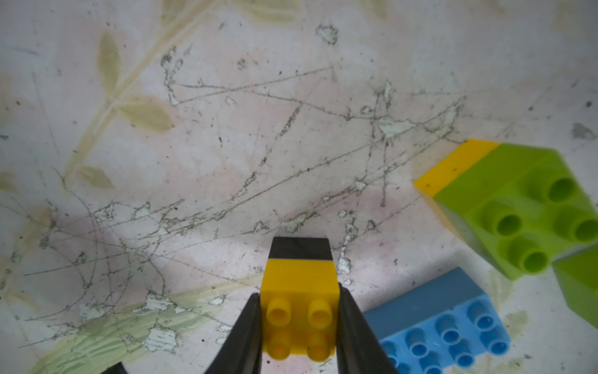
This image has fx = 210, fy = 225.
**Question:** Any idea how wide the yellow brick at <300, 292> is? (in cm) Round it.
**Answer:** 3 centimeters

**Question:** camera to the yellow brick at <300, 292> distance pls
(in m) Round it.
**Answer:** 0.08 meters

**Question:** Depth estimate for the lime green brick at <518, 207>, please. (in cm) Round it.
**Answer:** 6 centimeters

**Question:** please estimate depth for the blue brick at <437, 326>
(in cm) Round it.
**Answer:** 10 centimeters

